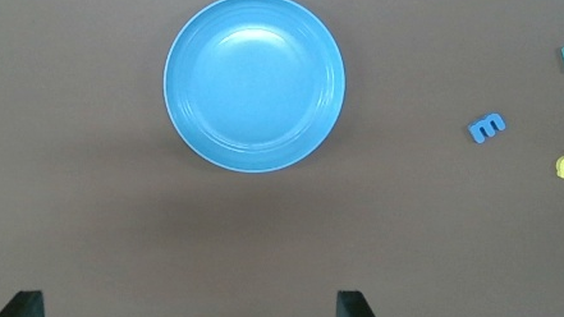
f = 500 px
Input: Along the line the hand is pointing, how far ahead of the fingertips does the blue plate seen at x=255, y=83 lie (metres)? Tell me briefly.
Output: 0.40 m from the fingertips.
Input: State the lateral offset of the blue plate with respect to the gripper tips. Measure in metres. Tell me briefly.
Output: For the blue plate: 0.05 m right.
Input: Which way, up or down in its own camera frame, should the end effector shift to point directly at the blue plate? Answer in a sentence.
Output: I'd say up.
